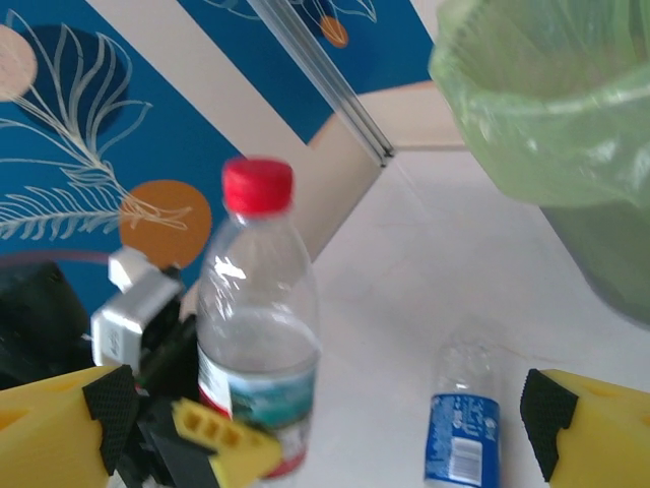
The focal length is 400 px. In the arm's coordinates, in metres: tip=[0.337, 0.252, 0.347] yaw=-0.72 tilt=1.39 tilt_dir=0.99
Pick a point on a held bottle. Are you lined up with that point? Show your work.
Held bottle: pixel (258, 342)
Going straight down, the gripper lands: below the picture
Gap right in the picture ≈ -0.077 m
Gap up in the picture ≈ 0.073 m
Picture right, in the arm's axes = (cos(yaw), sin(yaw)) = (cos(-0.72), sin(-0.72)) = (0.752, -0.659)
Picture up, in the arm's axes = (-sin(yaw), cos(yaw)) = (0.659, 0.752)
Move = gap right · picture right + gap up · picture up = -0.077 · (0.752, -0.659) + 0.073 · (0.659, 0.752) = (-0.010, 0.106) m
Goal = tip + move = (0.337, 0.252) + (-0.010, 0.106) = (0.327, 0.358) m
Length of the move = √((-0.010)² + 0.106²) = 0.106 m
Lined up (within 0.02 m)? 0.106 ≥ 0.02, so no
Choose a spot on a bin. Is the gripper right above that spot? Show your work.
Bin: pixel (553, 122)
Going straight down, the gripper lands: below the picture
Gap right in the picture ≈ 0.091 m
Gap up in the picture ≈ 0.131 m
Picture right, in the arm's axes = (cos(yaw), sin(yaw)) = (cos(-0.72), sin(-0.72)) = (0.752, -0.659)
Picture up, in the arm's axes = (-sin(yaw), cos(yaw)) = (0.659, 0.752)
Move = gap right · picture right + gap up · picture up = 0.091 · (0.752, -0.659) + 0.131 · (0.659, 0.752) = (0.155, 0.039) m
Goal = tip + move = (0.337, 0.252) + (0.155, 0.039) = (0.492, 0.291) m
Length of the move = √(0.155² + 0.039²) = 0.160 m
Lined up (within 0.02 m)? 0.160 ≥ 0.02, so no
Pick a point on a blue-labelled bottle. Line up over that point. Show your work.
Blue-labelled bottle: pixel (460, 432)
Going straight down, the gripper lands: below the picture
Gap right in the picture ≈ -0.066 m
Gap up in the picture ≈ 0.112 m
Picture right, in the arm's axes = (cos(yaw), sin(yaw)) = (cos(-0.72), sin(-0.72)) = (0.752, -0.659)
Picture up, in the arm's axes = (-sin(yaw), cos(yaw)) = (0.659, 0.752)
Move = gap right · picture right + gap up · picture up = -0.066 · (0.752, -0.659) + 0.112 · (0.659, 0.752) = (0.024, 0.128) m
Goal = tip + move = (0.337, 0.252) + (0.024, 0.128) = (0.361, 0.380) m
Length of the move = √(0.024² + 0.128²) = 0.130 m
Lined up to begin with (within 0.02 m)? 0.130 ≥ 0.02, so no
